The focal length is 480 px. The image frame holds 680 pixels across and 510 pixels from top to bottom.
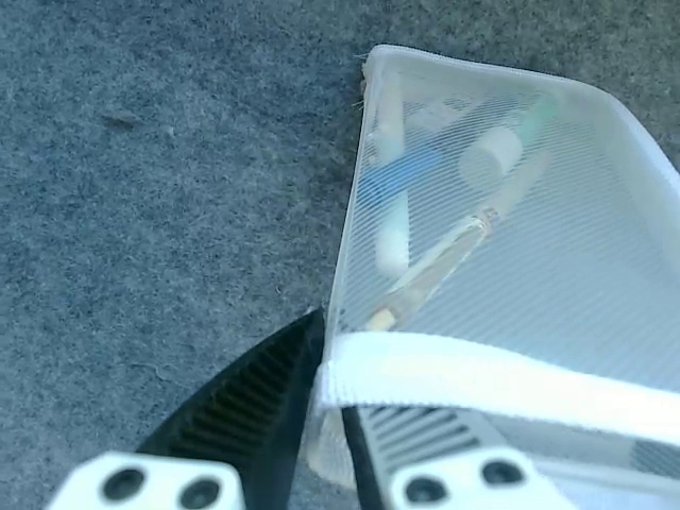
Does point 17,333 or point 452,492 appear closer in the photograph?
point 452,492

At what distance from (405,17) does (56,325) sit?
255 mm

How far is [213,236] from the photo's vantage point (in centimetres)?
26.6

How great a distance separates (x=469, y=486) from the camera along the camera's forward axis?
7.0 centimetres

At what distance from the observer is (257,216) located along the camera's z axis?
0.265m

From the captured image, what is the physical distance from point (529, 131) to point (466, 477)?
8.35 inches

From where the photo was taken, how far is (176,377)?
0.271 meters

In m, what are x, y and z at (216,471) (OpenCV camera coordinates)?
(-0.019, 0.034, 0.076)

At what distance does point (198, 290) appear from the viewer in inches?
10.54

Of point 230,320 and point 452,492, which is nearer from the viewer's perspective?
point 452,492

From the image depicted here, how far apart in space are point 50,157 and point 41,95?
0.034 metres

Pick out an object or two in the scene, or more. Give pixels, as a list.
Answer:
- stationery [442,261]

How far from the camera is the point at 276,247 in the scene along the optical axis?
0.266 metres

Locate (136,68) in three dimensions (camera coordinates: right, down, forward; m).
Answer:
(-0.108, -0.100, 0.259)

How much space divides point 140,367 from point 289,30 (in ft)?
0.663

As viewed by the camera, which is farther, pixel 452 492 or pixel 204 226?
pixel 204 226

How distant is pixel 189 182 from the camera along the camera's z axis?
0.263 metres

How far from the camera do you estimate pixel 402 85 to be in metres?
0.250
